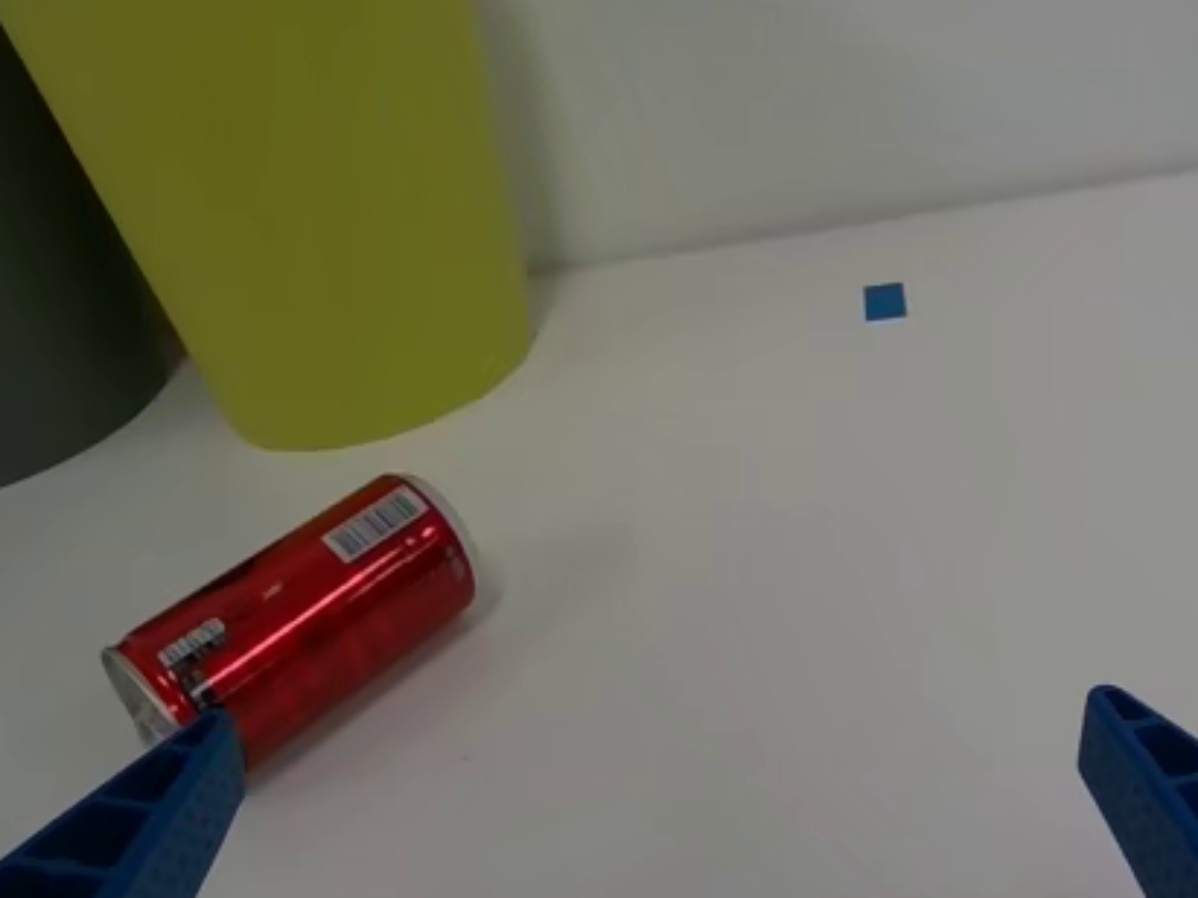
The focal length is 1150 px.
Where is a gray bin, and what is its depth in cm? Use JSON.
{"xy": [39, 313], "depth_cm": 53.7}
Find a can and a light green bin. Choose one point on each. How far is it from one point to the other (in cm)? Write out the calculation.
Can: pixel (292, 610), depth ≈ 33.1 cm
Light green bin: pixel (304, 153), depth ≈ 44.2 cm
Difference across the image ≈ 16.0 cm
Depth difference = 44.2 − 33.1 = 11.1 cm
Total distance = √(difference across the image² + depth difference²) = √(16.0² + 11.1²) = 19.5 cm
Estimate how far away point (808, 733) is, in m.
0.309
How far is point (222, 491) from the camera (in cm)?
50.1
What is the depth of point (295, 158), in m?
0.442
